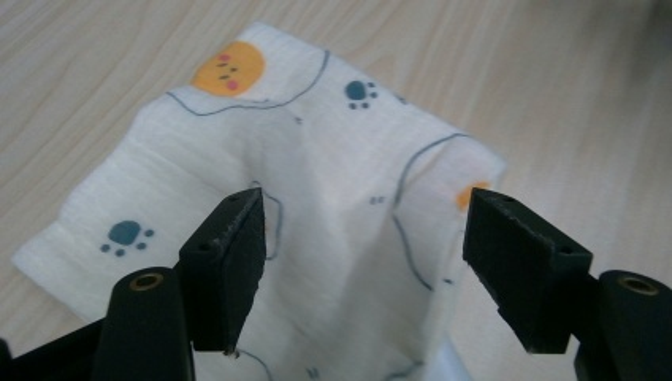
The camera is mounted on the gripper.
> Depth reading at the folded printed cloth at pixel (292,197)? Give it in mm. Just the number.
142
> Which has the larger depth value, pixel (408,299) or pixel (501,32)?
pixel (501,32)
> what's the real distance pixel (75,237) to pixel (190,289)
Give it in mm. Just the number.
108
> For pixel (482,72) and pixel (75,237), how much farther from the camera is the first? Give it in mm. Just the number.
40
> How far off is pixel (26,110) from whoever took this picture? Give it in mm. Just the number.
162
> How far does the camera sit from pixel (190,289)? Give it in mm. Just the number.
68
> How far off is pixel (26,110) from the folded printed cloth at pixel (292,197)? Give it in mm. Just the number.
137
